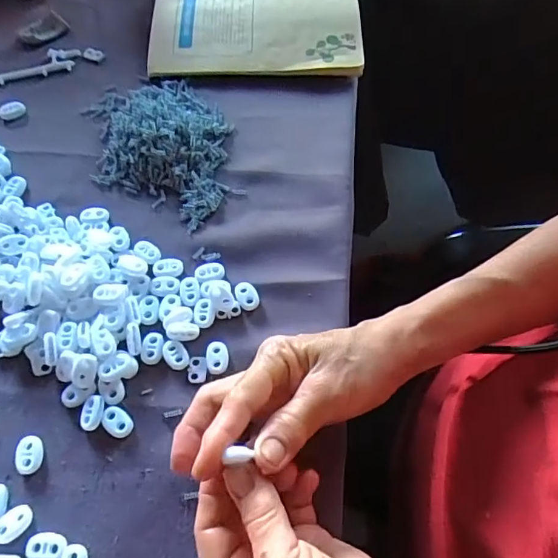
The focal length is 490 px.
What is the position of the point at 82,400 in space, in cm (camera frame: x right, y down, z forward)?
(-13.0, 8.1, 32.9)

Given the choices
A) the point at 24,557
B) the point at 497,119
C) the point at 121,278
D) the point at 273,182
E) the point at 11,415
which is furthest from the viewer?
the point at 497,119

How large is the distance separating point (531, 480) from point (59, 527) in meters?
0.28

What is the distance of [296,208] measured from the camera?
1.343 ft

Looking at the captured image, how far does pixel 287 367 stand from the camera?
26.7cm

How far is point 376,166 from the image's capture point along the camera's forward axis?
0.78 meters

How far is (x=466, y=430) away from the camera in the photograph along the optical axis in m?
0.32

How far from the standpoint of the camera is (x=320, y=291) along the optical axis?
1.205 feet

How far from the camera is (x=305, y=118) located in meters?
0.46

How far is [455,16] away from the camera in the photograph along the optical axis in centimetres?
52.3

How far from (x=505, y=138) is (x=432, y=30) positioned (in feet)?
0.78

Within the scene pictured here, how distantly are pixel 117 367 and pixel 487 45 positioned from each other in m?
0.53

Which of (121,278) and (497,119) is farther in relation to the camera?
(497,119)

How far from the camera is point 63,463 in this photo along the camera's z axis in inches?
12.40

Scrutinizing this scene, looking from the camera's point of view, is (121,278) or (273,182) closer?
(121,278)

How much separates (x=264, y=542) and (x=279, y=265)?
20.5 centimetres

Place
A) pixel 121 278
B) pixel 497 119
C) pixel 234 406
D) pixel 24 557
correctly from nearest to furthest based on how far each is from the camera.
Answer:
pixel 234 406 < pixel 24 557 < pixel 121 278 < pixel 497 119

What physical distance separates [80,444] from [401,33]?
1.636 feet

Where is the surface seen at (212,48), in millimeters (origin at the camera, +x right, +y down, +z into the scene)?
(-66, -230, 493)

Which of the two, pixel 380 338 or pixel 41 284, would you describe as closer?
pixel 380 338

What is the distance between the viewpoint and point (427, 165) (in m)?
1.09

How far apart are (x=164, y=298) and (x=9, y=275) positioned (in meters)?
0.11

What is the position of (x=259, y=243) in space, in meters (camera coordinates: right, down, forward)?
(-0.015, -0.028, 0.390)
